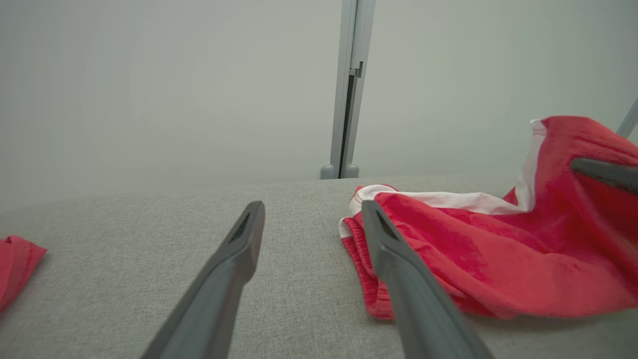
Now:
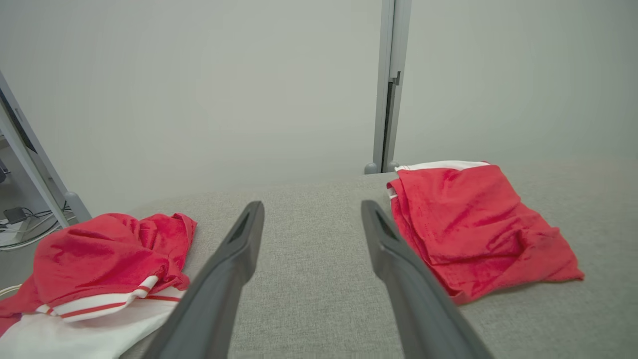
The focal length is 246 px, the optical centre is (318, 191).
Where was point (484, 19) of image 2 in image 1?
[455, 12]
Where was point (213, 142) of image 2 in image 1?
[134, 130]
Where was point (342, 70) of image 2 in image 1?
[296, 54]
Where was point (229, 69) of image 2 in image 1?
[152, 38]
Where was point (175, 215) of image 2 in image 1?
[12, 238]
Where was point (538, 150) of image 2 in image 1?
[498, 159]
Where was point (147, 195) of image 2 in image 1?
[50, 192]
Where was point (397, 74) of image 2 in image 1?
[359, 64]
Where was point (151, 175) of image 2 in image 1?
[54, 168]
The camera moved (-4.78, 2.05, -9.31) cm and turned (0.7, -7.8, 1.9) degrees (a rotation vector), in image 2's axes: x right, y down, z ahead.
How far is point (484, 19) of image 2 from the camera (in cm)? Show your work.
Match in image 1: (455, 12)
Lens distortion: too large to triangulate
Estimated depth ≈ 59.3 cm
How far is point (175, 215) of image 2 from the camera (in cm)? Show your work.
Match in image 1: (12, 238)
Lens distortion: too large to triangulate
Estimated depth ≈ 32.5 cm
